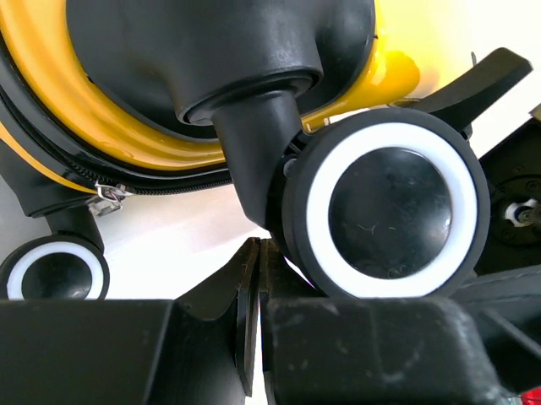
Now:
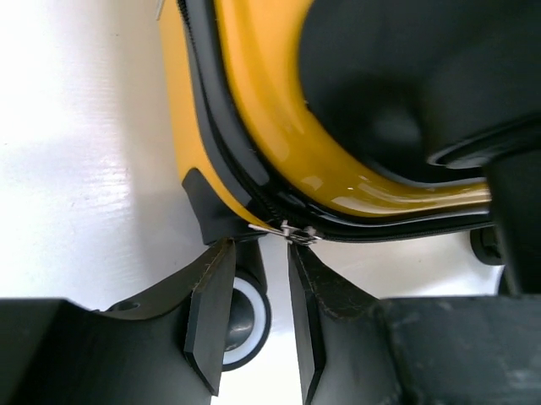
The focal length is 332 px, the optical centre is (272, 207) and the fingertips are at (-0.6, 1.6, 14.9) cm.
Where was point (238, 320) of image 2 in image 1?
[75, 281]
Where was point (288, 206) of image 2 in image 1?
[96, 167]
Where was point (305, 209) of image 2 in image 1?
[112, 168]
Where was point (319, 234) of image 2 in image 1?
[129, 190]
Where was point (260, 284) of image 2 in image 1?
[95, 245]
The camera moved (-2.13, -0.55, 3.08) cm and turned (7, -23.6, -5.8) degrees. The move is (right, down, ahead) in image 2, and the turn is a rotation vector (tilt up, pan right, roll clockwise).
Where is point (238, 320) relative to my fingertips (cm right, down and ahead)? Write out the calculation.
Same point in image 1: (75, 281)
Lens distortion: too large to triangulate
Estimated depth: about 17.9 cm
Right of the camera = (x - centre x) * depth / focal length = (238 - 272) * 17.9 / 332 = -1.8 cm
Down from the camera = (y - centre y) * depth / focal length = (320 - 207) * 17.9 / 332 = 6.1 cm
Offset = (right, down, depth) - fingertips = (-1.8, 6.1, 17.9) - (-0.6, 1.6, 14.9) = (-1.2, 4.5, 3.0) cm
Would closing now pinch that exact spot? no
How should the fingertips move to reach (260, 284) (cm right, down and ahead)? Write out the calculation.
Same point in image 1: (95, 245)
Lens distortion: too large to triangulate
Estimated depth: about 19.1 cm
Right of the camera = (x - centre x) * depth / focal length = (260 - 272) * 19.1 / 332 = -0.7 cm
Down from the camera = (y - centre y) * depth / focal length = (284 - 207) * 19.1 / 332 = 4.4 cm
Offset = (right, down, depth) - fingertips = (-0.7, 4.4, 19.1) - (-0.6, 1.6, 14.9) = (-0.1, 2.8, 4.2) cm
Would closing now pinch that exact spot? no
